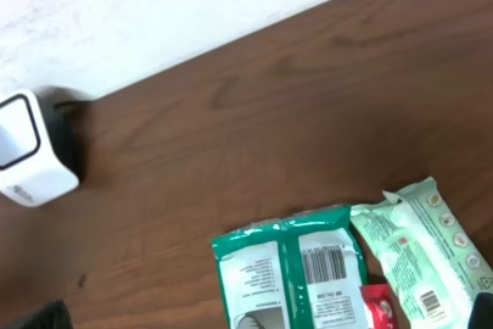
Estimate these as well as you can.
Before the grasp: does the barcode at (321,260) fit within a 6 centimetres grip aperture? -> Yes
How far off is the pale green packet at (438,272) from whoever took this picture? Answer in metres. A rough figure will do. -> 0.32 metres
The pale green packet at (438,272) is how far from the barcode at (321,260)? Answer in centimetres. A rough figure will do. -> 10 centimetres
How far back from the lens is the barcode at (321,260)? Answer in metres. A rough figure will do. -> 0.35 metres
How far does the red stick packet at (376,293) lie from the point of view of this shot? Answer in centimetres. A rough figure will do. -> 34 centimetres
